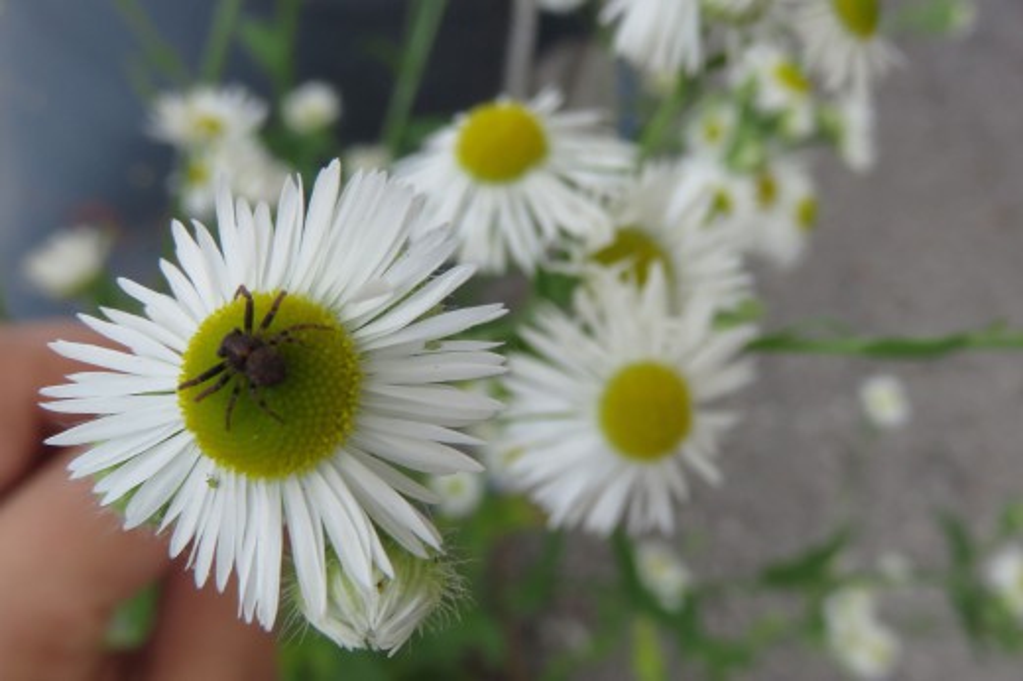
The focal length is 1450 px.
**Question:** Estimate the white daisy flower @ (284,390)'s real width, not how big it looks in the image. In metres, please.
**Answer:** About 0.021 meters

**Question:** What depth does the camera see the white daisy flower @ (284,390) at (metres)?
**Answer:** About 0.072 meters

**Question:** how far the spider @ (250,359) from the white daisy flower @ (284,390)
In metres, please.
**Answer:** About 0.003 meters

